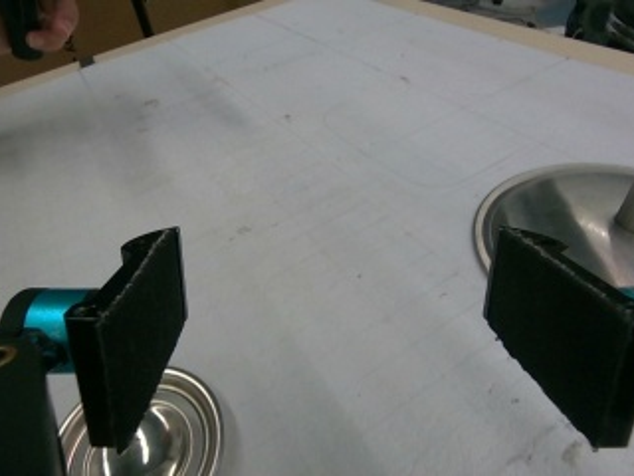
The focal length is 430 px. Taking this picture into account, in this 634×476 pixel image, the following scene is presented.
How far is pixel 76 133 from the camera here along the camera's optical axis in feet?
1.323

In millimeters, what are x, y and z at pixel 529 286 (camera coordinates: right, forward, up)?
(42, 88, -10)

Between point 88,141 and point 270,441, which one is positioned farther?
point 88,141

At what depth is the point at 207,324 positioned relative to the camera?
0.743 feet

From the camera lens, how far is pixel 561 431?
17.3 centimetres

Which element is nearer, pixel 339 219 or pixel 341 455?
pixel 341 455

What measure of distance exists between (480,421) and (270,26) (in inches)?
21.00

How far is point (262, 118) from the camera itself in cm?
38.4

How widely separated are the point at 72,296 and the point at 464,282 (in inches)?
7.76

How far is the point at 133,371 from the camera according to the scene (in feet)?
0.242

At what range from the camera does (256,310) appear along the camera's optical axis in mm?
230

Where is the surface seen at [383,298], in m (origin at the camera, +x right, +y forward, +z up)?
(0.034, 0.228, -0.032)

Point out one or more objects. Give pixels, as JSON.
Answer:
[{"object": "small steel ladle", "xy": [145, 433]}]

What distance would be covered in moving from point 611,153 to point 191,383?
29.8cm

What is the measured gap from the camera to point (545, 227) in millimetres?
246

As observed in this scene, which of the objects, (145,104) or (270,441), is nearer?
(270,441)

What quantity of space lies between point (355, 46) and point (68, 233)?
354 mm

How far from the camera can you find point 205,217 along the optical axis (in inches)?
11.49
